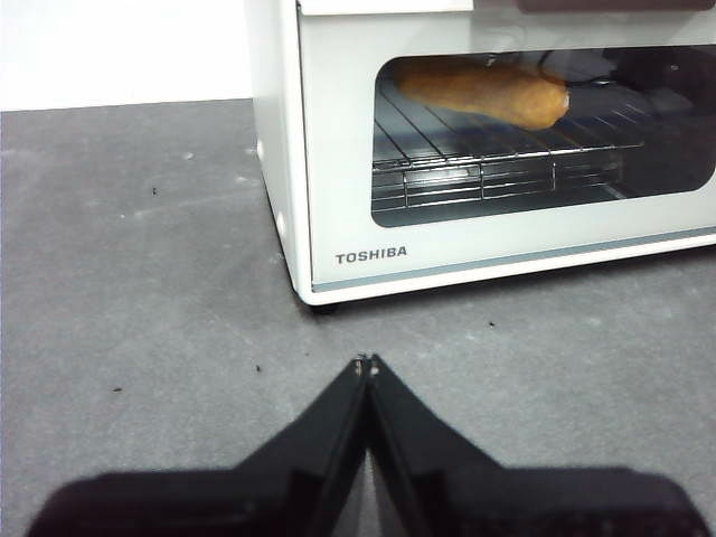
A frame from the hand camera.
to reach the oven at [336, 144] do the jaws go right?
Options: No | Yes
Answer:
No
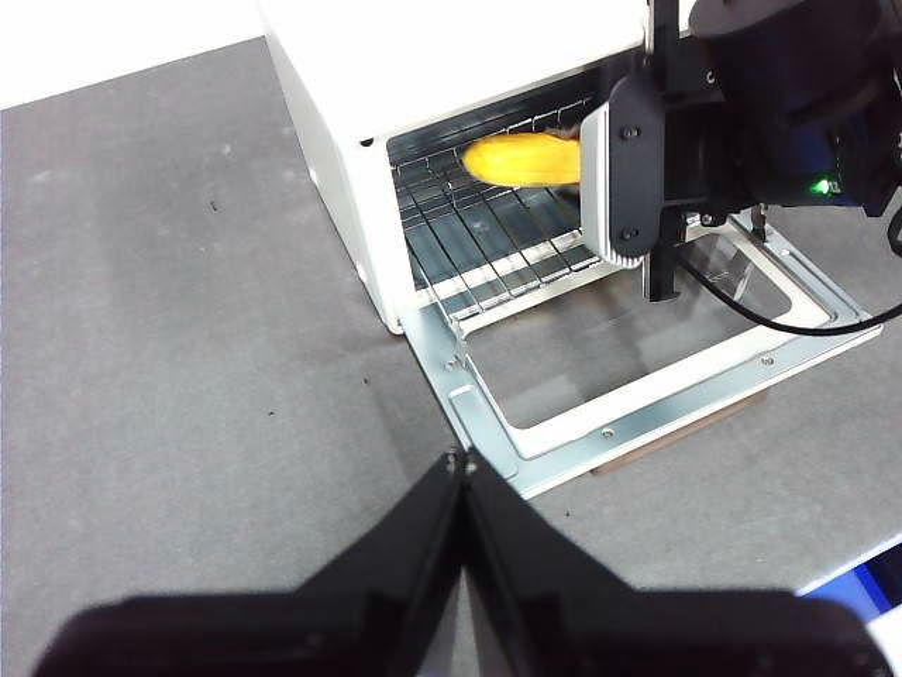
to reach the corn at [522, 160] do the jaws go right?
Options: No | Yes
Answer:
Yes
